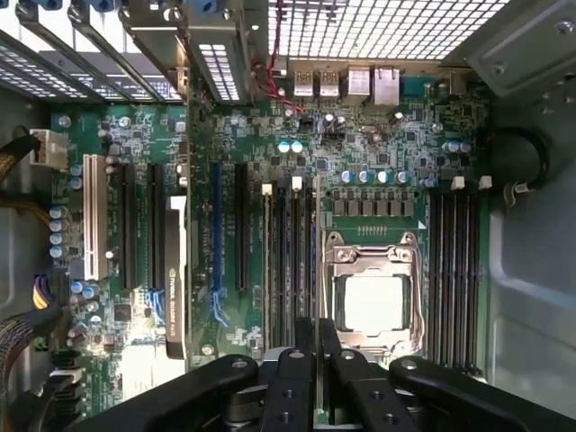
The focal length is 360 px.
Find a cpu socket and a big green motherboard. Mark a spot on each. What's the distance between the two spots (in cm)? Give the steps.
Cpu socket: at (373, 292), depth ≈ 25.8 cm
Big green motherboard: at (232, 202), depth ≈ 25.8 cm
Offset in the image plane ≈ 12.1 cm
Depth offset = 25.8 − 25.8 = 0.0 cm
Straight-line distance = √(offset in the image plane² + depth offset²) = √(12.1² + 0.0²) = 12.1 cm
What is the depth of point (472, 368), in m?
0.264
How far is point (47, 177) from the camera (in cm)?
24.4
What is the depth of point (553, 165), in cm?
21.0
